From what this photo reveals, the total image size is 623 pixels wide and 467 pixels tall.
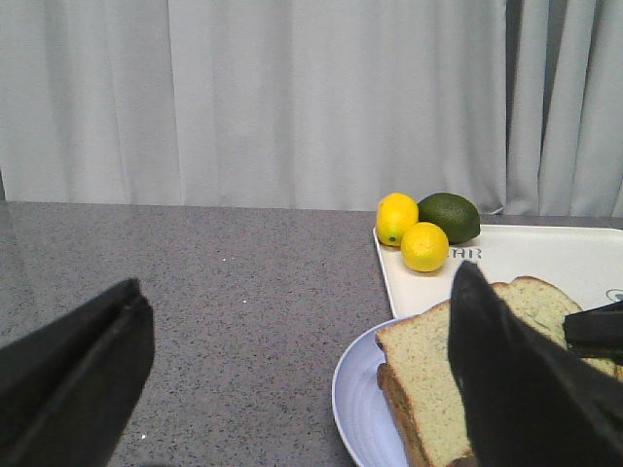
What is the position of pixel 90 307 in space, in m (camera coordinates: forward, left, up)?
(0.084, 0.039, -0.017)

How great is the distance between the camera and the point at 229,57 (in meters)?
0.705

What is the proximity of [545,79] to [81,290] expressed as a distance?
0.697m

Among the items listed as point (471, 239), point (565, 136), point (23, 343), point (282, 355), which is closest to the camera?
point (23, 343)

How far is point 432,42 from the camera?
69.6 centimetres

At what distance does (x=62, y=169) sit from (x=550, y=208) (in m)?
0.794

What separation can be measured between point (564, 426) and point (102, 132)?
77.8 cm

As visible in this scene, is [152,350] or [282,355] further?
[282,355]

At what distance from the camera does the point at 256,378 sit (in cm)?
42.1

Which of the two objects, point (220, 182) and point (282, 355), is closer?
point (282, 355)

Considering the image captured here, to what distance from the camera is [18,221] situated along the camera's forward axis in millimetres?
722

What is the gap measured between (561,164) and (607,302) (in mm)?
281

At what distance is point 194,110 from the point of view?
72.8 centimetres

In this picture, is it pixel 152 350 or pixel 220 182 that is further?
pixel 220 182

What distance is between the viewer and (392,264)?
615mm

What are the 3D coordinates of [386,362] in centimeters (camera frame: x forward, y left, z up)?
(36.6, -5.7, -11.5)

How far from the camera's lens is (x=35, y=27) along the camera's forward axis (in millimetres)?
690

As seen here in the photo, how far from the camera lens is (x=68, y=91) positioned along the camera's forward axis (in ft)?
2.367

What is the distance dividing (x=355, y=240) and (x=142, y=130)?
0.368 metres

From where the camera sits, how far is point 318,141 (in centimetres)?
76.0

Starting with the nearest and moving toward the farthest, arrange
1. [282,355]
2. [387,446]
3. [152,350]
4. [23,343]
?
[23,343] → [152,350] → [387,446] → [282,355]

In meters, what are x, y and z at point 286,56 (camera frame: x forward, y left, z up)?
(0.713, 0.038, 0.231)
